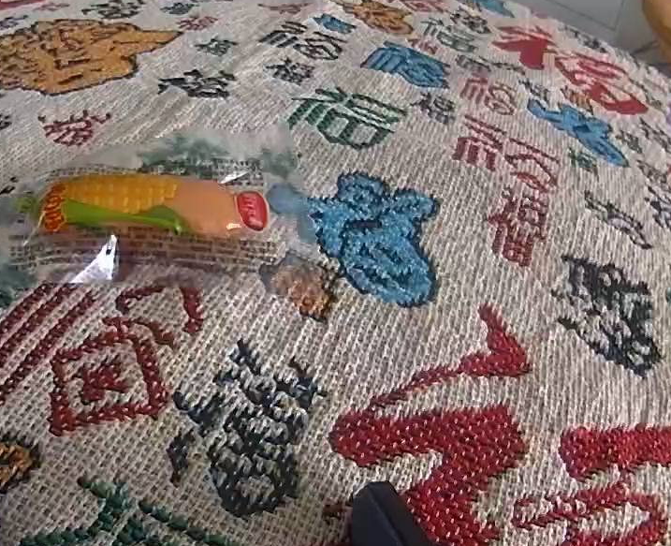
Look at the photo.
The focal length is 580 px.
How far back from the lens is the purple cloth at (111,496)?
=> This image doesn't seem to have a purple cloth in it.
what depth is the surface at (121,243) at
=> Roughly 15.2 centimetres from the viewpoint.
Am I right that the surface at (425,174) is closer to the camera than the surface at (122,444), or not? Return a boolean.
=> False
